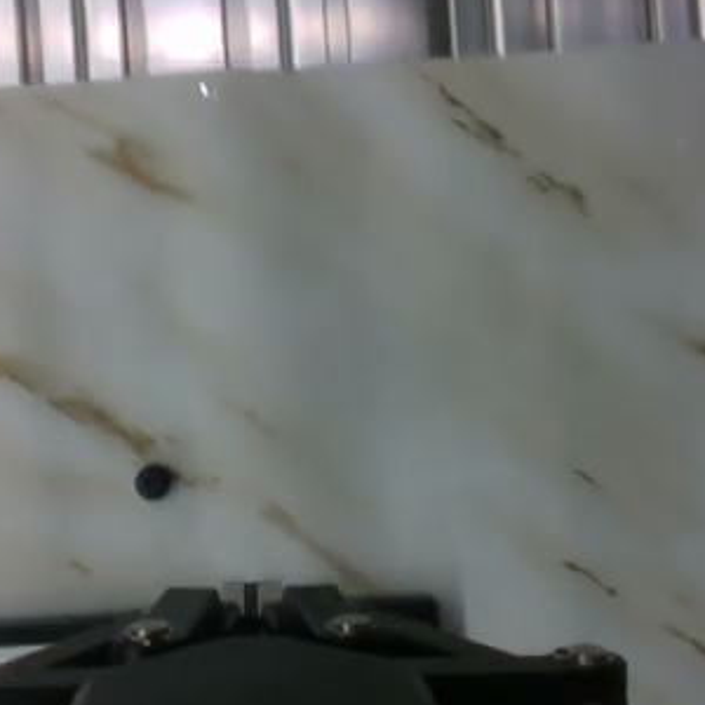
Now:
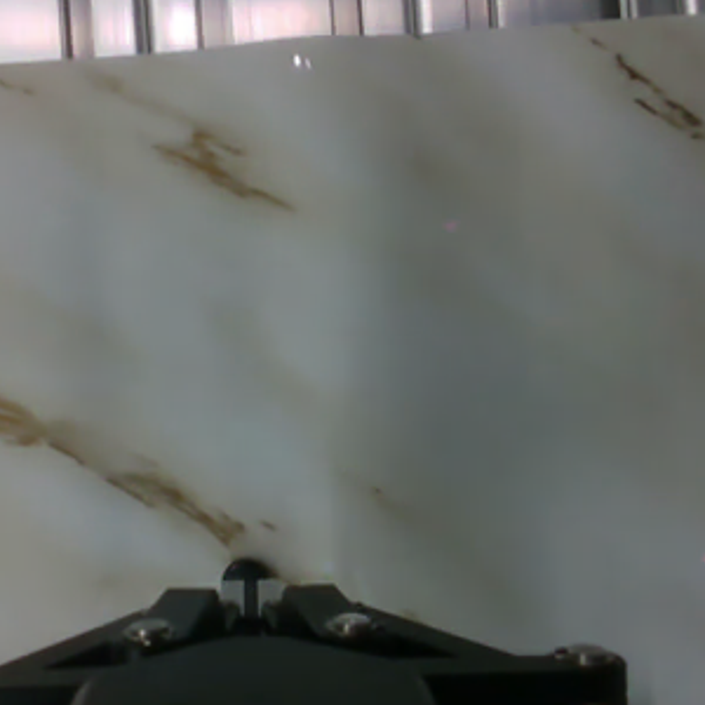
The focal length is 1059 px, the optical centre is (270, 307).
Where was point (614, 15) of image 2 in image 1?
[443, 50]
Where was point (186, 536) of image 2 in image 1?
[108, 447]
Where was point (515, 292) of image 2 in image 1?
[363, 266]
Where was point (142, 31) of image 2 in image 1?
[80, 56]
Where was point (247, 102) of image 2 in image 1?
[161, 119]
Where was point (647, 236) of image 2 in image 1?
[464, 225]
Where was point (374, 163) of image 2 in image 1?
[257, 167]
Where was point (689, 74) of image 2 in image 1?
[500, 101]
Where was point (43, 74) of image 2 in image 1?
[6, 96]
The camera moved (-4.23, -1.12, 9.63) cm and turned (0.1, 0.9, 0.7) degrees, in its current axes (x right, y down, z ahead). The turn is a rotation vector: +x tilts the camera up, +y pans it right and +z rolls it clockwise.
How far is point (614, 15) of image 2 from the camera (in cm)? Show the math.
In image 1: (443, 50)
Lens distortion: small
With the camera's turn undone = (443, 50) rotated by (-0.1, -0.9, -0.7) degrees = (423, 51)
Disparity in x = 423 - 614 = -191 px
Pixels from centre = 423 - 270 = 153 px
Depth = (focal length · move right - pixels from centre · move ahead) / disparity = (1059 · (-4.23) - 153 · 9.63) / (-191) = (-4479.57 - 1473.39) / (-191) = -5952.96 / (-191) = 31.2 cm
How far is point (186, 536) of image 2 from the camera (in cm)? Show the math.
In image 1: (108, 447)
Lens distortion: small
With the camera's turn undone = (108, 447) rotated by (-0.1, -0.9, -0.7) degrees = (93, 451)
Disparity in x = 93 - 186 = -93 px
Pixels from centre = 93 - 270 = -177 px
Depth = (focal length · move right - pixels from centre · move ahead) / disparity = (1059 · (-4.23) - (-177) · 9.63) / (-93) = (-4479.57 - (-1704.51)) / (-93) = -2775.06 / (-93) = 29.8 cm
